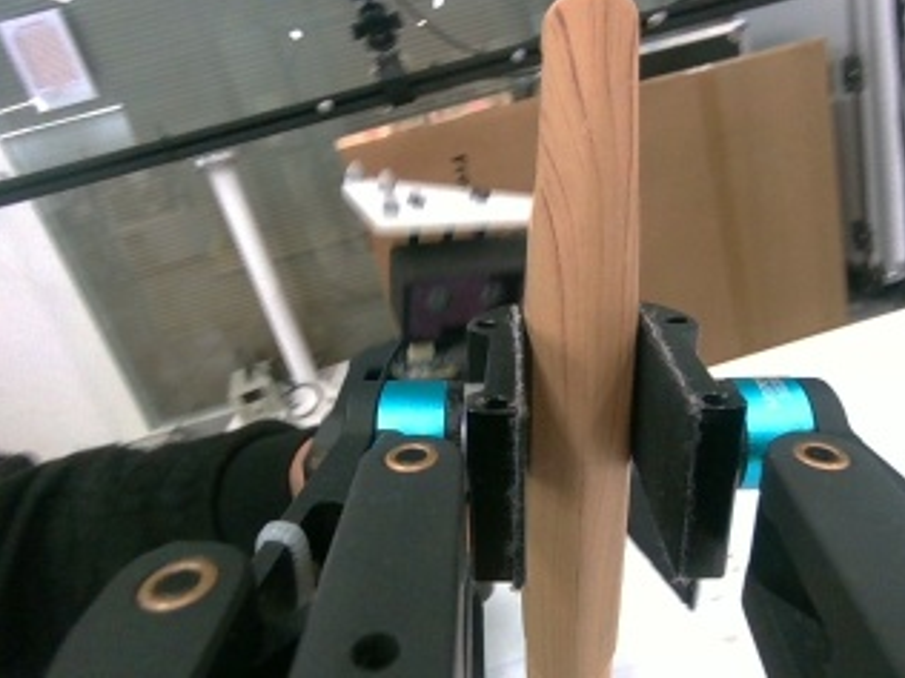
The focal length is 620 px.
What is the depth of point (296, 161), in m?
2.404
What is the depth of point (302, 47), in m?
2.295
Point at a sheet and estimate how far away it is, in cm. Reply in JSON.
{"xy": [44, 58], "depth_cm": 216.6}
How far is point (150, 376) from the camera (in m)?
2.560
